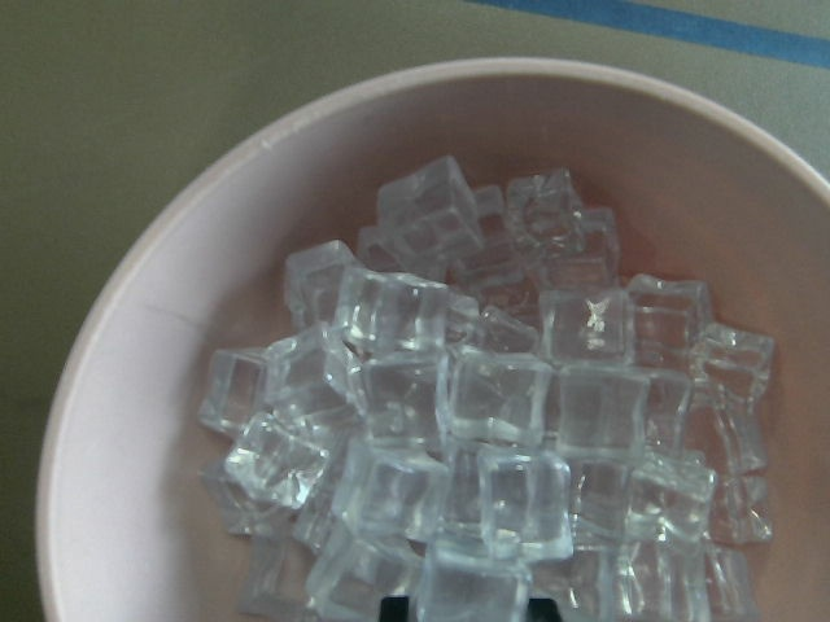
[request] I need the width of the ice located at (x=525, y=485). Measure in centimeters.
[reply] Close to 2.2 cm.
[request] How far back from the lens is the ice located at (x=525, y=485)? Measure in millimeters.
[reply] 155 mm or so.
